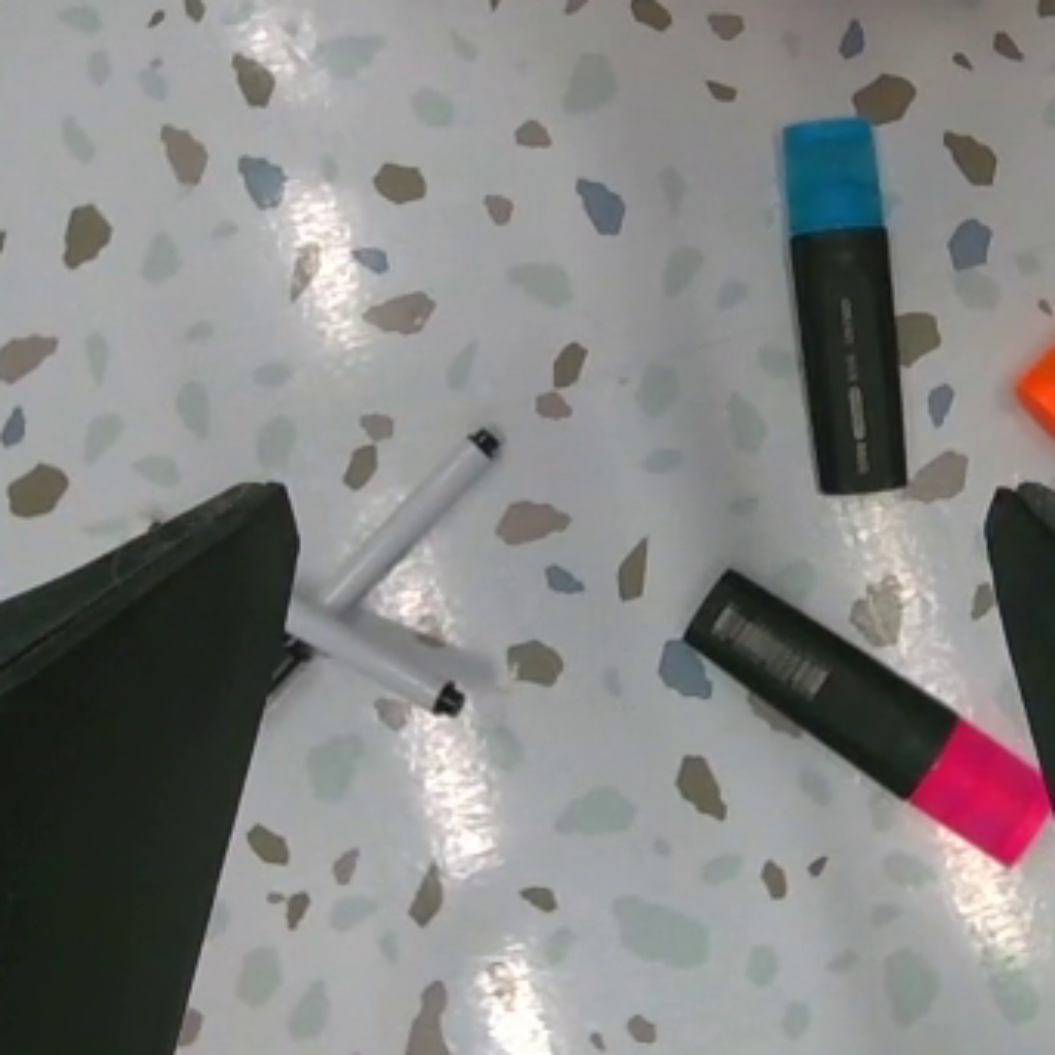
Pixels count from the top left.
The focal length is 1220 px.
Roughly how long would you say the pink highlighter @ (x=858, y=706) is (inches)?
4.1 in.

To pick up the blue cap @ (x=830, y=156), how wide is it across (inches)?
1.0 in.

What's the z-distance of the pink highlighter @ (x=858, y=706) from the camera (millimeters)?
322 mm.

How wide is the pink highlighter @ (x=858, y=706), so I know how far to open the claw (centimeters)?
2.6 cm.

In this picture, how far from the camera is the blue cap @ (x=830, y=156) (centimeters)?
34.1 cm.

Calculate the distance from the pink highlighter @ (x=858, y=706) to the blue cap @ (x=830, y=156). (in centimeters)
15.0 cm.

